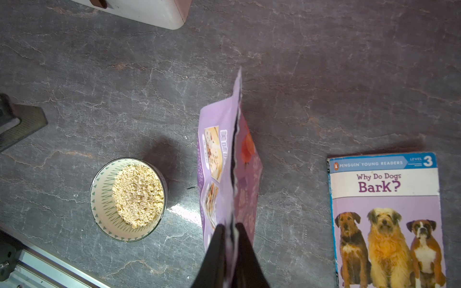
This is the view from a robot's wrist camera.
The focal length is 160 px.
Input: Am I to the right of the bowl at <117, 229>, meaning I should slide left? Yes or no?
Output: yes
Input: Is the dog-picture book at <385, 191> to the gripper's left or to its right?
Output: right
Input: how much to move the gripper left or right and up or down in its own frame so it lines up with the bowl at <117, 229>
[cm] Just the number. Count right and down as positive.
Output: (-17.2, 13.8)
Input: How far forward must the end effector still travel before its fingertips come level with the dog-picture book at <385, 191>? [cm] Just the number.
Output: 14.0
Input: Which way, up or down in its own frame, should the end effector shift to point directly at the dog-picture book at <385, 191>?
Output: down
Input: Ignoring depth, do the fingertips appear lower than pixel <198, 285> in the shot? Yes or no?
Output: no
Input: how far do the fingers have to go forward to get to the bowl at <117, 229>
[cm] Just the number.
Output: 10.2
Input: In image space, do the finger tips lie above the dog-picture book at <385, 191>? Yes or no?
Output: no
